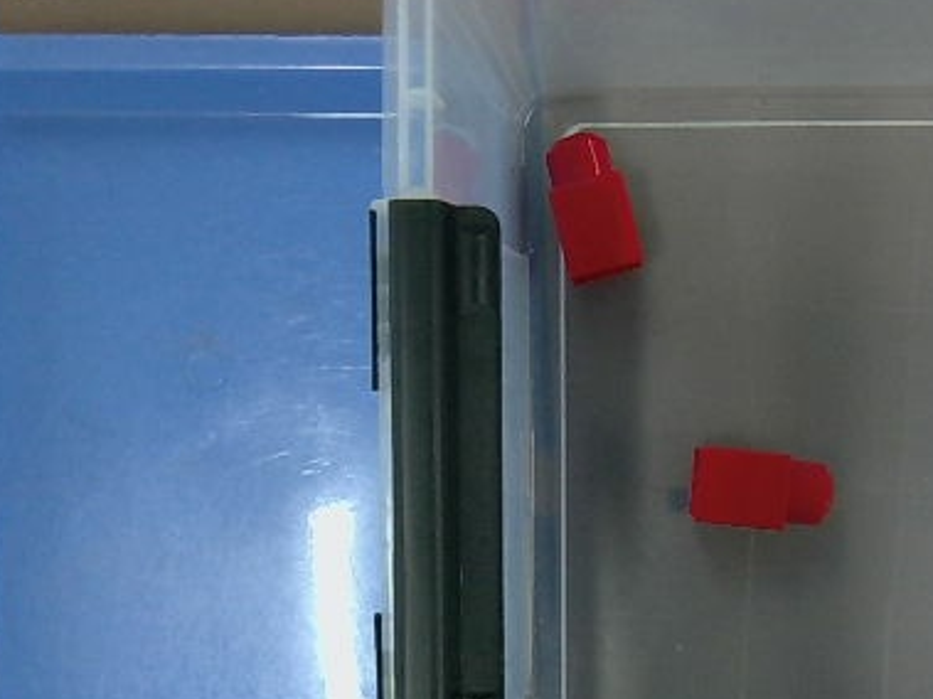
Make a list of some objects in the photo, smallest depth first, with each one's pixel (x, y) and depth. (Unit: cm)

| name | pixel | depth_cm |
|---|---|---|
| red toy block | [592, 210] | 46.4 |
| red toy block | [729, 486] | 46.8 |

